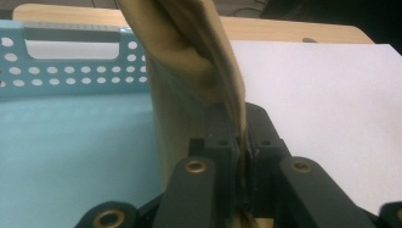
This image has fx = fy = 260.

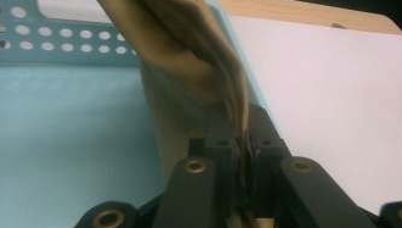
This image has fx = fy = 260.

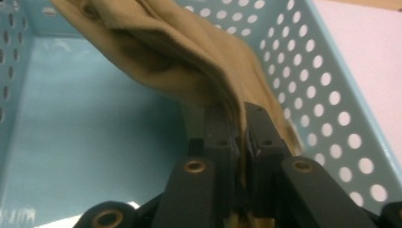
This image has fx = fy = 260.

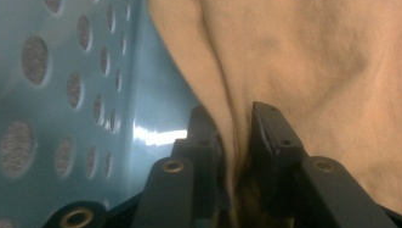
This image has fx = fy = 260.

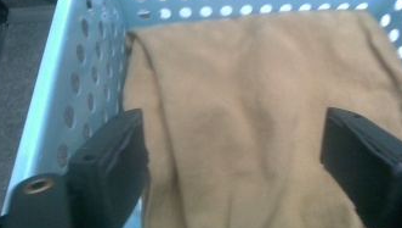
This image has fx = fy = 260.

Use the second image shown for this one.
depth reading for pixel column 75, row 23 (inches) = 8
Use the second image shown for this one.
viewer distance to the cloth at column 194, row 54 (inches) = 4
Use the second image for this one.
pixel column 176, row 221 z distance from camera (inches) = 2
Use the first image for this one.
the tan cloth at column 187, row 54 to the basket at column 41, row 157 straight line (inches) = 8
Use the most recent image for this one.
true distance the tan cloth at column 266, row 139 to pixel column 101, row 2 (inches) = 5
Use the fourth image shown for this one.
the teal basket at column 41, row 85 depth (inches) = 2
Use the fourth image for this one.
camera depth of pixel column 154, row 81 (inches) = 5
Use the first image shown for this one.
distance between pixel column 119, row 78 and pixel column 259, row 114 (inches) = 9
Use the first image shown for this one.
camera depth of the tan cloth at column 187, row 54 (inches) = 4
